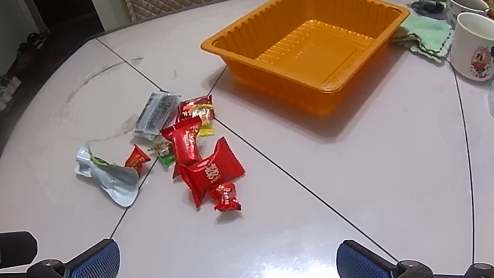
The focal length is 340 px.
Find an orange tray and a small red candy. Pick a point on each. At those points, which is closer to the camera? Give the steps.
Orange tray: pixel (301, 46), depth ≈ 52.1 cm
Small red candy: pixel (217, 169), depth ≈ 35.4 cm
Comparison: 35.4 < 52.1
Answer: small red candy
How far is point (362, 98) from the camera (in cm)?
42.3
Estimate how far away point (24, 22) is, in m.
2.583
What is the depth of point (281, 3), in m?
0.519
